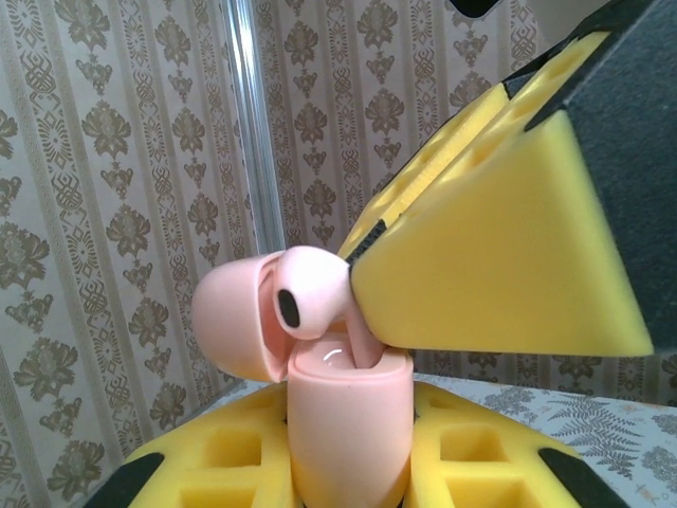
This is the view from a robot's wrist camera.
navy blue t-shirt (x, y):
Can't see any navy blue t-shirt.
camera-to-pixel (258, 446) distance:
6.6 centimeters.
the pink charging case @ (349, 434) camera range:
5.6 centimeters.
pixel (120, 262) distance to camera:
55.6 centimeters.
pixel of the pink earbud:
(307, 296)
